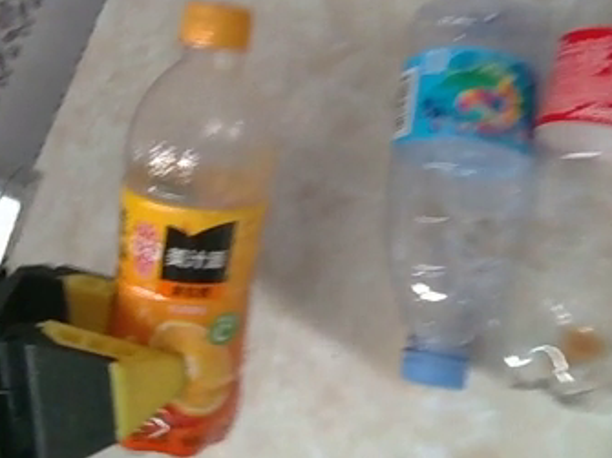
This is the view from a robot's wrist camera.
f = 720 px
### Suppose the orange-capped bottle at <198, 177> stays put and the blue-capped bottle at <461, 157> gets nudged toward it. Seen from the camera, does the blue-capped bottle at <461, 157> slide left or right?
left

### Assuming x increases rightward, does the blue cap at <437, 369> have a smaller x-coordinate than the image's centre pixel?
no

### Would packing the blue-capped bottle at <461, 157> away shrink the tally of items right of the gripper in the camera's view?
yes

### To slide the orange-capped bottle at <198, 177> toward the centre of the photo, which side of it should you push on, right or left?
left

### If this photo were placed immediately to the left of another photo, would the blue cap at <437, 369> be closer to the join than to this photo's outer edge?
yes

